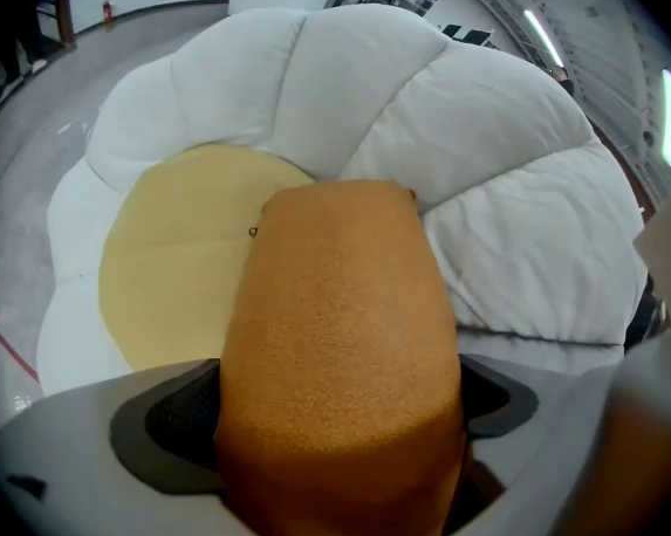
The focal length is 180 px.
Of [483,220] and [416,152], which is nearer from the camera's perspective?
[483,220]

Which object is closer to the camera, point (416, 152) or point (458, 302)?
point (458, 302)

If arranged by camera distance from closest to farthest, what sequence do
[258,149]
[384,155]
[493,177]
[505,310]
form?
[505,310] < [493,177] < [384,155] < [258,149]

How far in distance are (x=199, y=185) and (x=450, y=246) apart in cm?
29.9

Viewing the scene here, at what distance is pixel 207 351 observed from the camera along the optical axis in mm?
146

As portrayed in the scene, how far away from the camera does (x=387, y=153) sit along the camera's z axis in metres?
0.20

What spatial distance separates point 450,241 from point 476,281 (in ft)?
0.15

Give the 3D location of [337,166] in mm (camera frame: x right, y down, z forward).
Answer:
(3, -157, 255)

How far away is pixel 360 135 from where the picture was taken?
0.715 feet

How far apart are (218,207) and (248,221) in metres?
0.04

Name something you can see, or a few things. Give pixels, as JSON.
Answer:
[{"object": "pillow", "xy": [341, 329]}]

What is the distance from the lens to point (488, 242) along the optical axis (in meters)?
0.13

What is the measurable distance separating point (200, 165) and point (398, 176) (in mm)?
264

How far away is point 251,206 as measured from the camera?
20.6cm

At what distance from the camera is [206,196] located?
0.612ft

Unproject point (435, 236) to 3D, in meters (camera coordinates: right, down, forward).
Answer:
(0.104, -0.033, 0.169)

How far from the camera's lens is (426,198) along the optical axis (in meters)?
0.20

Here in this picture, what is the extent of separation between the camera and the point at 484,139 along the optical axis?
0.14 m
